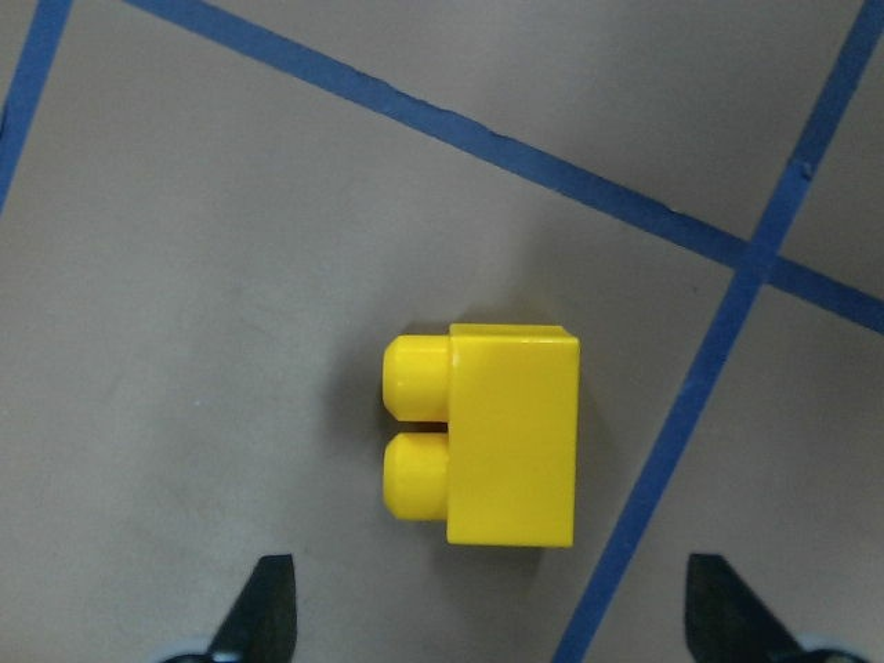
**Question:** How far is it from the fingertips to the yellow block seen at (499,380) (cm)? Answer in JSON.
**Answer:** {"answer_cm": 5.1}

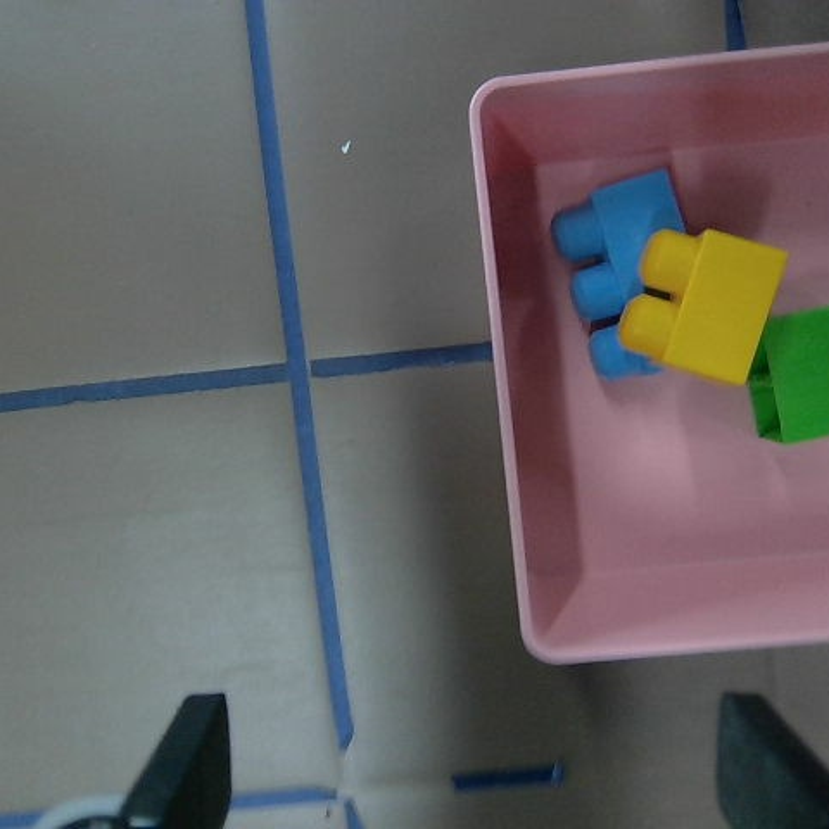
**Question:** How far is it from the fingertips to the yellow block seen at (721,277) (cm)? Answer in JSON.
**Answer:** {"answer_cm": 25.8}

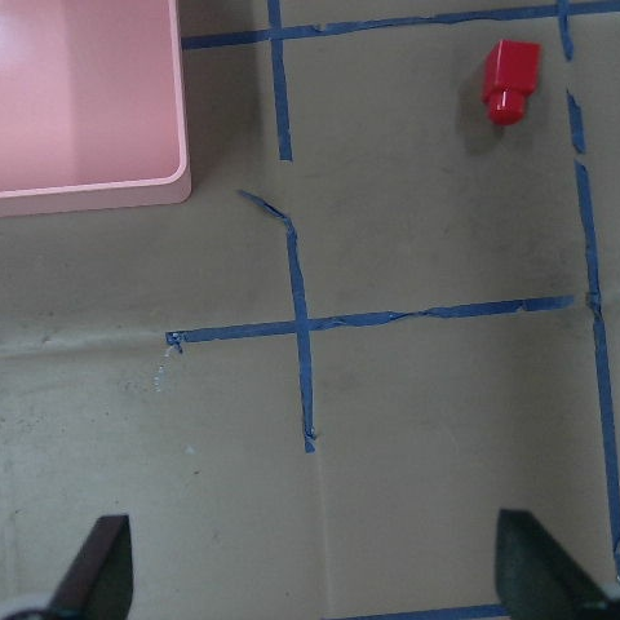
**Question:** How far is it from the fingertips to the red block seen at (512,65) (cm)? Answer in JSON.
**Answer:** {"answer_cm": 42.1}

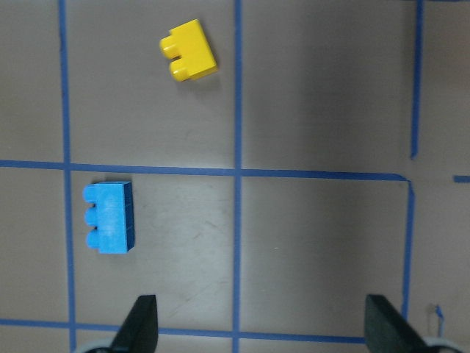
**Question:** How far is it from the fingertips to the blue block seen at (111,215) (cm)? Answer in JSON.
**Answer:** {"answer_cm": 34.2}

